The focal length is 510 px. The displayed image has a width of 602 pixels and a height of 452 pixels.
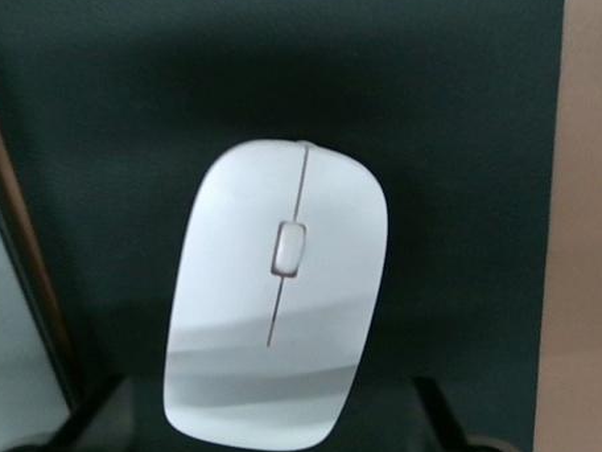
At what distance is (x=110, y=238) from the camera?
0.526ft

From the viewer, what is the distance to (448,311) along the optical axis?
17.7 cm

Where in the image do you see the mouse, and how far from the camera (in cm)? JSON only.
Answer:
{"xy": [276, 292], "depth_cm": 15.0}

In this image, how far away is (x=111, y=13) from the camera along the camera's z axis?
133mm

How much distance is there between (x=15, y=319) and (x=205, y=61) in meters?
0.100

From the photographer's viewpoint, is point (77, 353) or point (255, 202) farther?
point (77, 353)

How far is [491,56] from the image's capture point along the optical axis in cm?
14.2

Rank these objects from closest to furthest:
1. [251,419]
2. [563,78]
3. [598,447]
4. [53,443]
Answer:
[53,443] < [563,78] < [251,419] < [598,447]

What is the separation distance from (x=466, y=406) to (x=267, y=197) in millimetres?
115

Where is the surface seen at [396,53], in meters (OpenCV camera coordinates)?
(0.027, -0.048, 0.141)

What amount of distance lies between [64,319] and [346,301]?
9.5 centimetres

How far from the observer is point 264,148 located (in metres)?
0.147

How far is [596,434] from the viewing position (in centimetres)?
20.5

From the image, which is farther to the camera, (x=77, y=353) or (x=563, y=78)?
(x=77, y=353)

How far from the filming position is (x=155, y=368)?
18.2cm

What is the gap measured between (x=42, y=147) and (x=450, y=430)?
13.3 cm

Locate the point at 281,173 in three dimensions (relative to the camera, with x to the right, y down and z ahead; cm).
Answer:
(-0.5, -1.5, 14.7)

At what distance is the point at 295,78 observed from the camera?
14.3 centimetres
